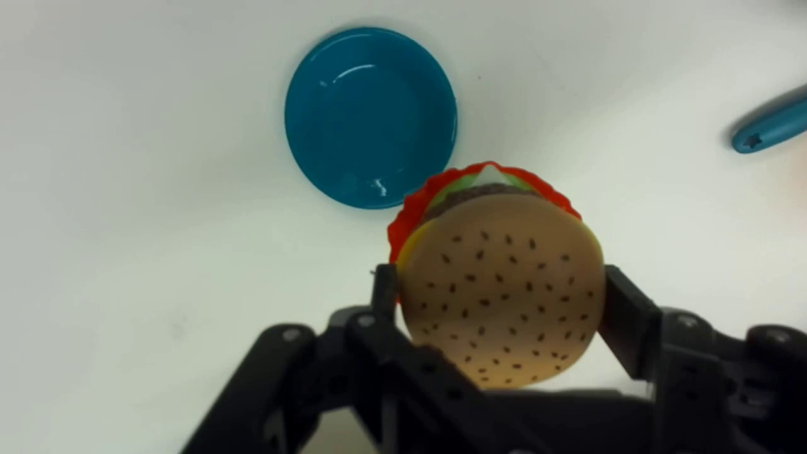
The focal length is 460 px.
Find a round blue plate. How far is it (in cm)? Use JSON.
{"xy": [372, 120], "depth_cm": 26.3}
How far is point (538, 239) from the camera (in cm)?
13.5
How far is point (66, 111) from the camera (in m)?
0.292
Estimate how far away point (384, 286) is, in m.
0.141
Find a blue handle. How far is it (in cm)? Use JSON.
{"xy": [772, 127], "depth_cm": 23.3}
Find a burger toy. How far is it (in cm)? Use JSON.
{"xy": [498, 302], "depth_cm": 13.7}
